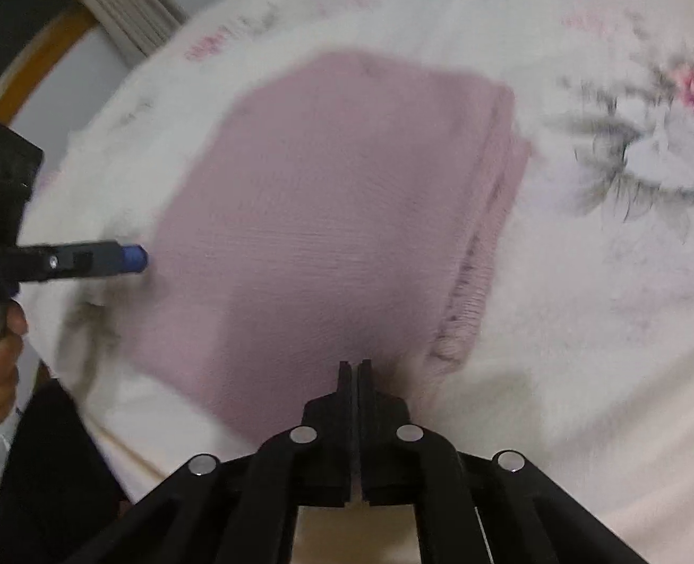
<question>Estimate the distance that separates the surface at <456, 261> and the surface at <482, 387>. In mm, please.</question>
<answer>60 millimetres.</answer>
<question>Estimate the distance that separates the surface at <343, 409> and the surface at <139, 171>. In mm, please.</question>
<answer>405 millimetres.</answer>
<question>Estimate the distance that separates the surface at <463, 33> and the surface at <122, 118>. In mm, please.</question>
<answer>637 millimetres.</answer>
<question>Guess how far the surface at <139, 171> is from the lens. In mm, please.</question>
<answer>340 millimetres.</answer>
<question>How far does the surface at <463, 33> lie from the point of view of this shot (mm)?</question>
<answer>253 millimetres.</answer>
